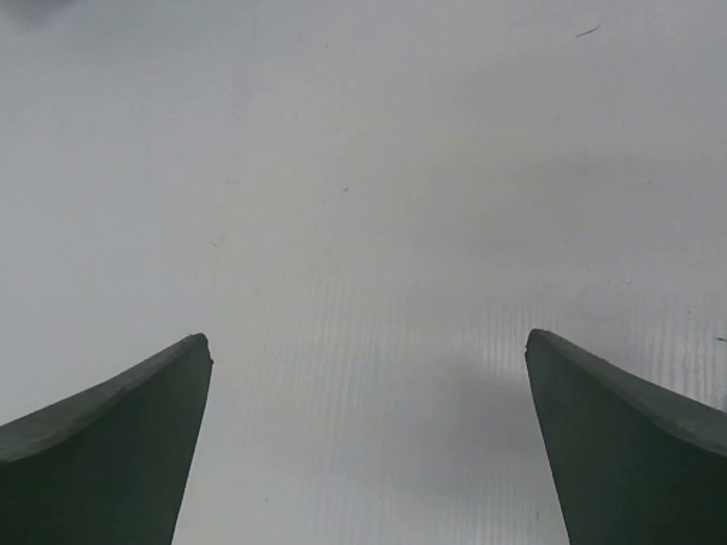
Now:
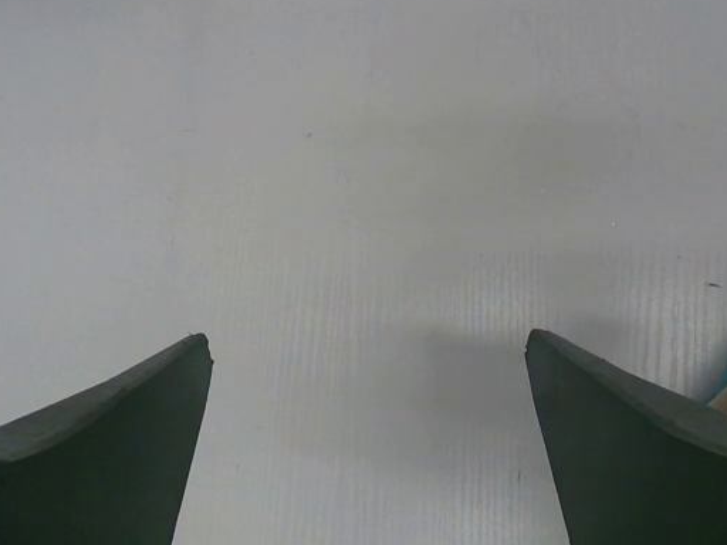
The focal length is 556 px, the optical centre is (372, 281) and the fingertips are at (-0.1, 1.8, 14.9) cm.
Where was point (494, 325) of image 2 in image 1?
[515, 369]
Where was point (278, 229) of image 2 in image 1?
[312, 274]
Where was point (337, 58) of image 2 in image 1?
[372, 120]
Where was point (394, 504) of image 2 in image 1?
[416, 541]
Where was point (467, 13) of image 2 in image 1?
[494, 84]
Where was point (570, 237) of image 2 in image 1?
[586, 289]
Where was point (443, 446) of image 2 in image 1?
[465, 484]
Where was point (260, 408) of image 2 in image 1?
[290, 441]
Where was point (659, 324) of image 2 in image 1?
[671, 374]
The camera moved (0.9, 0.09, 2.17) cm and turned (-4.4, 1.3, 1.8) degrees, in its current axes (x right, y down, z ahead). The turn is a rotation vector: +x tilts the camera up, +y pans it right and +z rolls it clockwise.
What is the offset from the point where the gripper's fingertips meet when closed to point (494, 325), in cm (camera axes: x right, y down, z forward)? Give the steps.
Match in image 1: (515, 369)
Lens distortion: small
With the camera's turn undone = (515, 369) rotated by (4.4, -1.3, -1.8) degrees = (502, 321)
Shift in x = 502 − 494 = 8 px, too small to triangulate
Depth by eye ≈ 26.5 cm
Right of the camera = (x − centre x) × depth ÷ focal length = (494 − 372) × 26.5 ÷ 556 = 5.8 cm
Down from the camera = (y − centre y) × depth ÷ focal length = (325 − 281) × 26.5 ÷ 556 = 2.1 cm
From the fingertips = (right, down, depth) − fingertips = (5.8, 2.1, 26.5) − (-0.1, 1.8, 14.9) = (5.9, 0.3, 11.6) cm
Would closing now pinch that exact spot? no
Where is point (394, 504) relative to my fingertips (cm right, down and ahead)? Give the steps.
Match in image 1: (416, 541)
Lens distortion: small, but the shift is too small to rely on once the turn is undone
Depth by eye ≈ 27.4 cm
Right of the camera = (x − centre x) × depth ÷ focal length = (394 − 372) × 27.4 ÷ 556 = 1.1 cm
Down from the camera = (y − centre y) × depth ÷ focal length = (504 − 281) × 27.4 ÷ 556 = 11.0 cm
From the fingertips = (right, down, depth) − fingertips = (1.1, 11.0, 27.4) − (-0.1, 1.8, 14.9) = (1.2, 9.2, 12.5) cm
Would closing now pinch that exact spot? no
